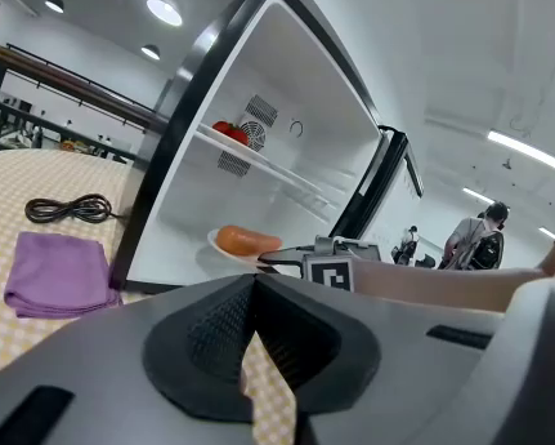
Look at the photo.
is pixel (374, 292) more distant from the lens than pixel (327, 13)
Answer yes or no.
No.
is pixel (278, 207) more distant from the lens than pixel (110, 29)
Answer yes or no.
No.
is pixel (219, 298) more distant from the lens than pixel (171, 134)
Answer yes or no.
No.
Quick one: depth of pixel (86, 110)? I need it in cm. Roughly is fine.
Roughly 222 cm.
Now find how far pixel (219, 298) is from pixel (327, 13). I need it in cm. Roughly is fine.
I get 153 cm.
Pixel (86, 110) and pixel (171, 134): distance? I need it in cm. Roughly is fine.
I get 443 cm.
